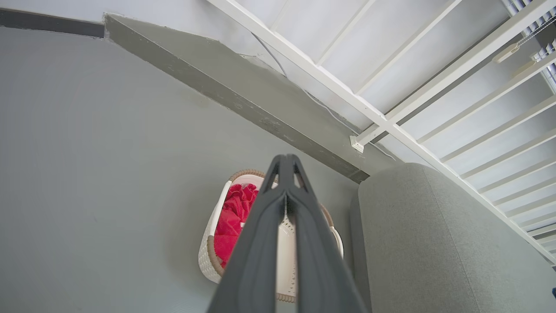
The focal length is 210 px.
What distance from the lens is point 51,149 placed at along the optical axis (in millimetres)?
397

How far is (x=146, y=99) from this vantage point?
0.584 metres

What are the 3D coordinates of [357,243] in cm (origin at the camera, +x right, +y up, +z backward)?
(23.9, -28.0, -62.9)

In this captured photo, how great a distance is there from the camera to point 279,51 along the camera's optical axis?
0.718m

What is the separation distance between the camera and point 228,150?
2.125 ft

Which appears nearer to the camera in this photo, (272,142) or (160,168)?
(160,168)

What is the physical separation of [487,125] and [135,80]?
138.5 centimetres

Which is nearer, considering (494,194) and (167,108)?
(167,108)

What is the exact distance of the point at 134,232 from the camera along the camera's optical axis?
40.5 centimetres

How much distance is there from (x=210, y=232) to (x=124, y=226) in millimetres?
195

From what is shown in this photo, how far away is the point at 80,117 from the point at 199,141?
26.8cm

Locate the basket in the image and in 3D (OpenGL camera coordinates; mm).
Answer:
(208, 256), at (-108, -169, -332)

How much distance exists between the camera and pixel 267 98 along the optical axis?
0.795 metres

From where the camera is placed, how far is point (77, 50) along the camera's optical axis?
54.5cm

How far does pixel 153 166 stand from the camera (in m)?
0.495

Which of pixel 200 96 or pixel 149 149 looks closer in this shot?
pixel 149 149

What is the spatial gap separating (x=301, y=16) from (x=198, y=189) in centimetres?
77.2

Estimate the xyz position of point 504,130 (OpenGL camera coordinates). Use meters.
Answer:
(0.926, 0.078, -0.817)
